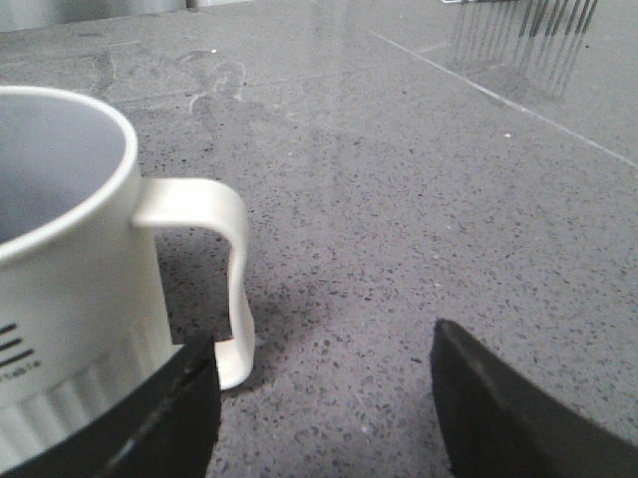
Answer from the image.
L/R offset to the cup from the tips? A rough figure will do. left by 2 inches
